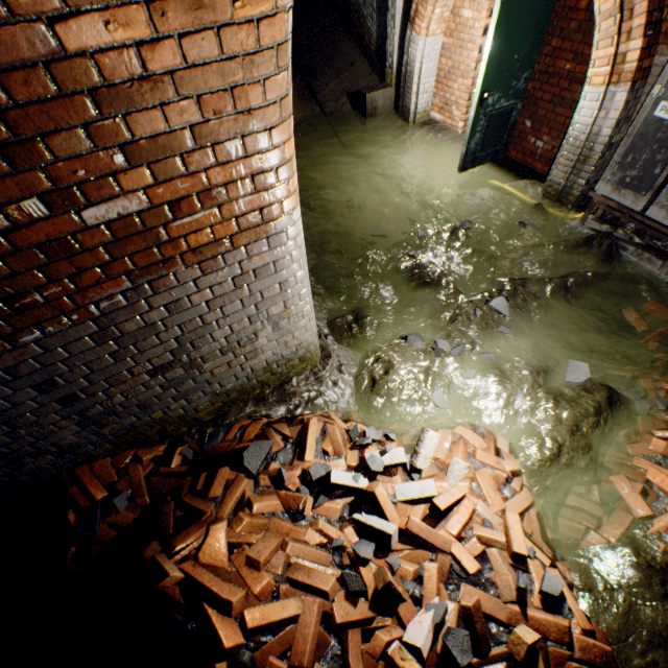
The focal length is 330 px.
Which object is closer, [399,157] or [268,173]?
[268,173]

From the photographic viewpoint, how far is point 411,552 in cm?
229

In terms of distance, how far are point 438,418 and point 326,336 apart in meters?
1.43

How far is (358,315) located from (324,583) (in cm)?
255

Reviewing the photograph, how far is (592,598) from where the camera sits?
85.3 inches

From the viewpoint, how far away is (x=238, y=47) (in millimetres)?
1212

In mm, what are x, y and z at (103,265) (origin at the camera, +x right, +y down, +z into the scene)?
(-1088, -323, 1579)

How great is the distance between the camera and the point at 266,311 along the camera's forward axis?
2359 millimetres

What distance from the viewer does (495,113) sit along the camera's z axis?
506cm

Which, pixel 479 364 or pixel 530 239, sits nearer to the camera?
pixel 479 364

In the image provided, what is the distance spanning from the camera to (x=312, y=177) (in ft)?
22.1

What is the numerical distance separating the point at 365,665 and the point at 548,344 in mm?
3289

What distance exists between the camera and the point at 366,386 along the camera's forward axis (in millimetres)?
3320

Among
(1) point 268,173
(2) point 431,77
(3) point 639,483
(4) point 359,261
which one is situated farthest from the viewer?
(2) point 431,77

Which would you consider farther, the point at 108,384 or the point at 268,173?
the point at 108,384

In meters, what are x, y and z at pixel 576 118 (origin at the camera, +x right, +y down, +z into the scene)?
(3.07, -2.73, 4.23)

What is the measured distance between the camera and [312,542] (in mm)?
2209

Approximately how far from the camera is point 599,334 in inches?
154

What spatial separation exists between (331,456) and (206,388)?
3.71 feet

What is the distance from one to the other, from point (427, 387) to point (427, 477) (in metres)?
0.84

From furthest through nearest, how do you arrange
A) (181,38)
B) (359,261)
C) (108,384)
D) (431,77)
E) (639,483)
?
(431,77), (359,261), (639,483), (108,384), (181,38)

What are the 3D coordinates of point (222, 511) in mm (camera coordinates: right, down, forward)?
(-738, 1182, 2219)

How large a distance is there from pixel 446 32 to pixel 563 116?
273 centimetres
